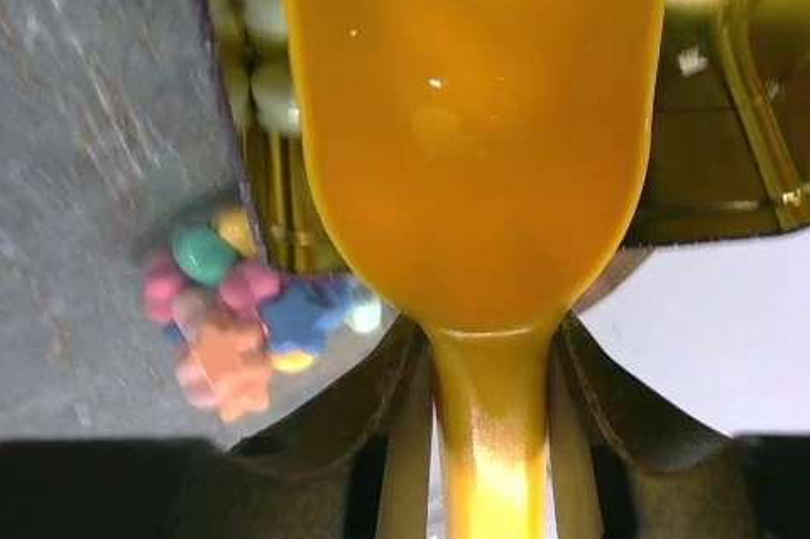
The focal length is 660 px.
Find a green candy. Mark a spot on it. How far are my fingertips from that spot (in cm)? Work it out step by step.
Where the fingertips would meet: pixel (492, 307), depth ≈ 14.9 cm
Green candy: pixel (205, 255), depth ≈ 20.3 cm
Forward = object depth - fingertip depth = 20.3 - 14.9 = 5.4 cm
Right of the fingertips ≈ -8.9 cm
Down from the fingertips ≈ -0.8 cm
Straight-line distance = √(forward² + right² + down²) = √(5.4² + (-8.9)² + (-0.8)²) = 10.4 cm
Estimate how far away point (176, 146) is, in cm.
18.4
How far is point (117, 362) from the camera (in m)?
0.28
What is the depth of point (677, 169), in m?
0.21
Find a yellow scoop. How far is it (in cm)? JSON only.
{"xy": [476, 31], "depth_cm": 10.4}
